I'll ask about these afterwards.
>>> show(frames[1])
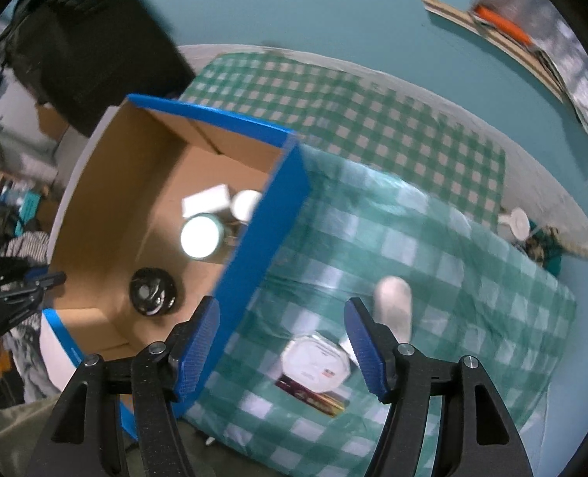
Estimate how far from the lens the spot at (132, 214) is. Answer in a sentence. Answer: That's 28.8 centimetres.
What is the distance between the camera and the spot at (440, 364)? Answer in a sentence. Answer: I'd say 6.8 centimetres.
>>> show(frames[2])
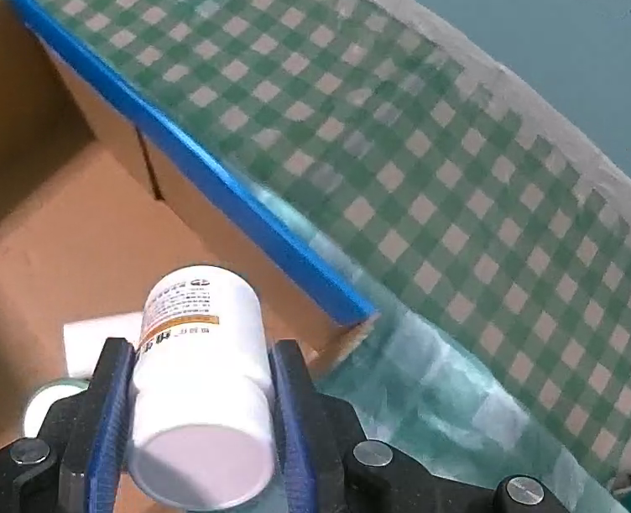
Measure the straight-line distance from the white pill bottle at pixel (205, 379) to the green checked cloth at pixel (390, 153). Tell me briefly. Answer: 62.7 centimetres or so.
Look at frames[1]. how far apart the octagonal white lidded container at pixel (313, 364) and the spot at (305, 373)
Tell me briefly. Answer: ~1.2 centimetres
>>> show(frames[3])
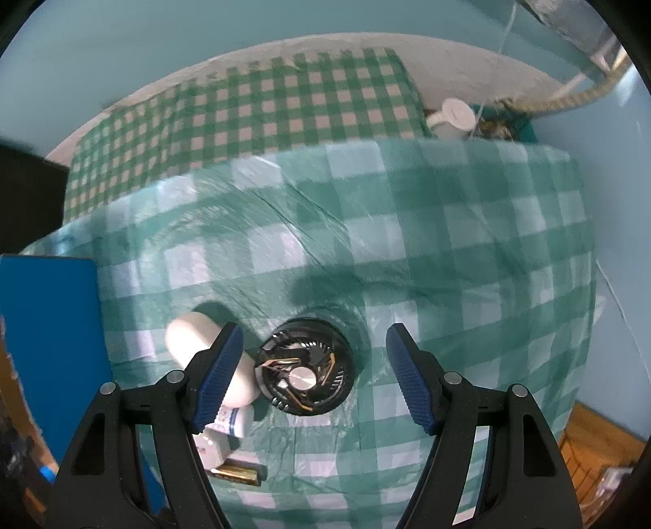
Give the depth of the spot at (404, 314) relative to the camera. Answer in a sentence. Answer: That's 15.3 centimetres.
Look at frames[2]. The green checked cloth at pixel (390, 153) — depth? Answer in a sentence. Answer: It's about 68.6 centimetres away.
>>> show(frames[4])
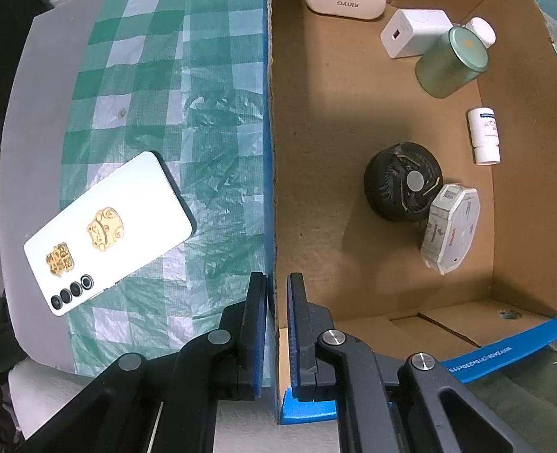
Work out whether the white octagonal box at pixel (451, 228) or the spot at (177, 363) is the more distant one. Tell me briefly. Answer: Probably the white octagonal box at pixel (451, 228).
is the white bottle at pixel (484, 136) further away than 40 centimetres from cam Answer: No
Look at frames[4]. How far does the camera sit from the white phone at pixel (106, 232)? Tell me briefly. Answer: Close to 19.7 centimetres.
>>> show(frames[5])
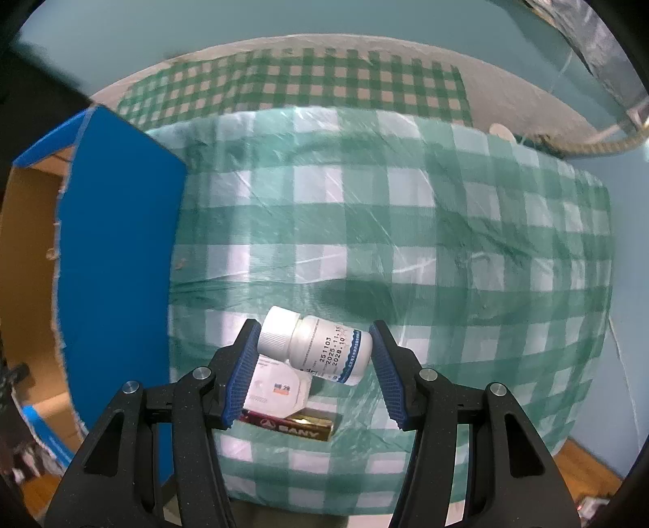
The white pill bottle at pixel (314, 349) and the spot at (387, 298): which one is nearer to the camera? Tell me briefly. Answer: Should be the white pill bottle at pixel (314, 349).
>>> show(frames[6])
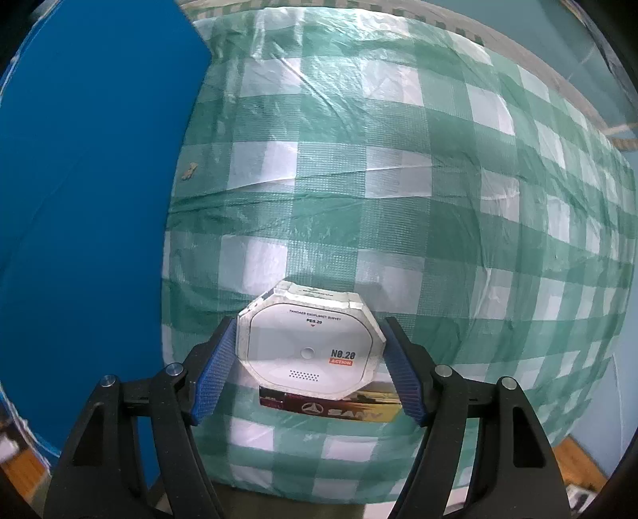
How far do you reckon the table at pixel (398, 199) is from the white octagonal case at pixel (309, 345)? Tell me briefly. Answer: Approximately 8.1 centimetres.
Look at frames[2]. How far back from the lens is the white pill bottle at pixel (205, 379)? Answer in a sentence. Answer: I'd say 9.3 centimetres.
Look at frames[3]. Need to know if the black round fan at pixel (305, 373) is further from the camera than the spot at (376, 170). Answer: No
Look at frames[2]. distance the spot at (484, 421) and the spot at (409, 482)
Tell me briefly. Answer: Somewhere around 22.4 centimetres.
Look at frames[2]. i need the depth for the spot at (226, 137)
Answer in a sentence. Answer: The depth is 67.7 centimetres.
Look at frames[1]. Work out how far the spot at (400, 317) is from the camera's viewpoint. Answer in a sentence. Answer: I'd estimate 19.9 centimetres.
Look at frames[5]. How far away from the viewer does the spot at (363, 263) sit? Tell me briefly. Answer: Estimated at 17.2 centimetres.
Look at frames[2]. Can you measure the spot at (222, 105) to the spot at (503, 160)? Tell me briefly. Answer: Roughly 41.4 centimetres in a straight line.
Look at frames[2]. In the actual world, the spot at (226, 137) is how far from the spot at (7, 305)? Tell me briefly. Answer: Roughly 46.7 centimetres in a straight line.
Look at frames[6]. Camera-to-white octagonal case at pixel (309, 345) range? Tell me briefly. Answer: 10.2 centimetres from the camera.
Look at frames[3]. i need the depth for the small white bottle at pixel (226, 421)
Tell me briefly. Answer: Approximately 13.4 centimetres.
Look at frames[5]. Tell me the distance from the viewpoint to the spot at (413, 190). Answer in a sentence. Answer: That's 16.9 centimetres.
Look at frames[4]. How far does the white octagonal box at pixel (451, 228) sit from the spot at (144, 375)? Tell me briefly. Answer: approx 19.5 centimetres
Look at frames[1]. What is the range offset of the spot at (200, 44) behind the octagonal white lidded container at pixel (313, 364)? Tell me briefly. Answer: About 52.0 centimetres further away.
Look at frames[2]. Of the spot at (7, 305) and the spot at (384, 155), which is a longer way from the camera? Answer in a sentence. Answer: It's the spot at (384, 155).
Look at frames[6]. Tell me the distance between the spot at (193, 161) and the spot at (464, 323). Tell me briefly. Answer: About 17.9 centimetres.
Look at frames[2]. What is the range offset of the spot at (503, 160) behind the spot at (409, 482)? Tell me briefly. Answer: About 64.0 centimetres further away.
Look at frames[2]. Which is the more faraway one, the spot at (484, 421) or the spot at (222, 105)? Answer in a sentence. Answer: The spot at (222, 105) is more distant.
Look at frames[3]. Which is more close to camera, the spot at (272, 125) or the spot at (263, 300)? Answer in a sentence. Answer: I'd say the spot at (263, 300).
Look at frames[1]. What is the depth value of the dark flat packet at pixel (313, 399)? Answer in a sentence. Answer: It's roughly 20.8 centimetres from the lens.
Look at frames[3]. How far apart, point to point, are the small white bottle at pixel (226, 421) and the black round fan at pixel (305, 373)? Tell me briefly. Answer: 6.9 centimetres
